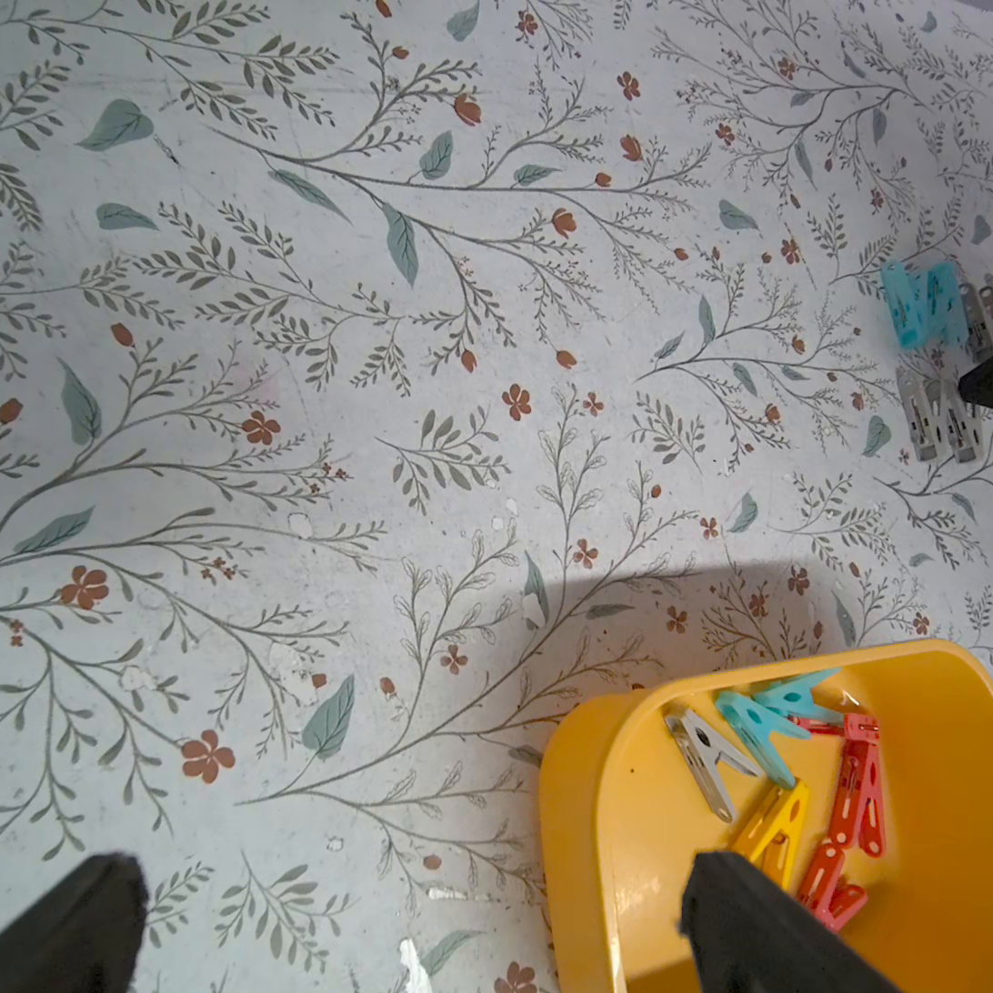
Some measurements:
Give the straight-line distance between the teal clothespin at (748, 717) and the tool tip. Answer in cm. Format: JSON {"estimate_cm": 27.7}
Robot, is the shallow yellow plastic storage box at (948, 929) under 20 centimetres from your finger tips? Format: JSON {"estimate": false}
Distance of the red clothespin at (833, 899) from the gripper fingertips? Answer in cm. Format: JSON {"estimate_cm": 34.0}
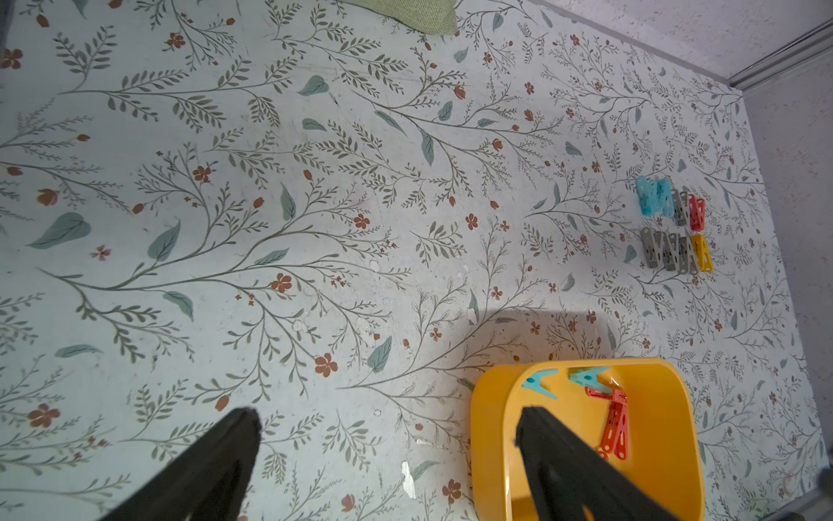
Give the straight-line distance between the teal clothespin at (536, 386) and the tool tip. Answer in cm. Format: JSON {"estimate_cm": 28.0}
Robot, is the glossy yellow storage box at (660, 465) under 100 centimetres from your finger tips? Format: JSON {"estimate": true}
